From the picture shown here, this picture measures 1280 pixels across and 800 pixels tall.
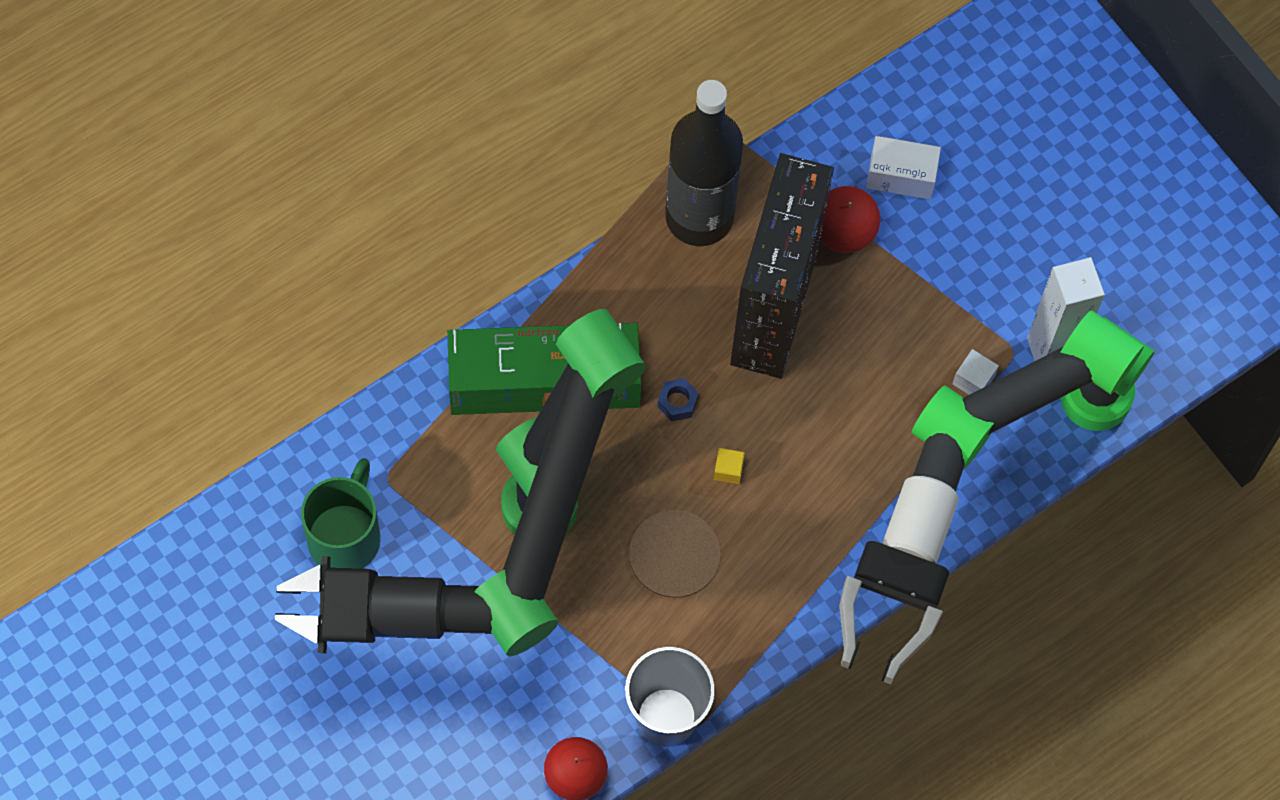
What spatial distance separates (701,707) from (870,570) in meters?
0.266

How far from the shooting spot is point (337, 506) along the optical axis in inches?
133.38

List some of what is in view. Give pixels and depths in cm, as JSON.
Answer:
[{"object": "box", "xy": [903, 167], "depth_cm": 349.8}, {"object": "nut", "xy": [677, 388], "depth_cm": 343.3}]

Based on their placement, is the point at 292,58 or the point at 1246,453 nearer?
the point at 1246,453

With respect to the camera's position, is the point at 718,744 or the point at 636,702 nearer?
the point at 636,702

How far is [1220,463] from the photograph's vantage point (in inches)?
160.75

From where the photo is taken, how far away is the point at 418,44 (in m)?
4.268

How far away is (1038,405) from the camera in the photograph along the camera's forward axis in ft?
10.435

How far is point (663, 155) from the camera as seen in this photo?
4.218 meters

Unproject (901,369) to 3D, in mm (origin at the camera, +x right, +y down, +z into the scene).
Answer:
(283, -33, 3461)

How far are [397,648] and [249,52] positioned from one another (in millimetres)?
1198

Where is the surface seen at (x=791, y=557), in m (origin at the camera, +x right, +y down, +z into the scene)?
(0.160, 0.166, 3.382)

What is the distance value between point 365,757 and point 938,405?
2.276 feet

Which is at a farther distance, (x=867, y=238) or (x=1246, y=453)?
(x=1246, y=453)

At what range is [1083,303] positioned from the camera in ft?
10.797

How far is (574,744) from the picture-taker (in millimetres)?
3249

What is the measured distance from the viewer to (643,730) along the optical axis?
3260 millimetres

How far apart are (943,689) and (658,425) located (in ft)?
2.378
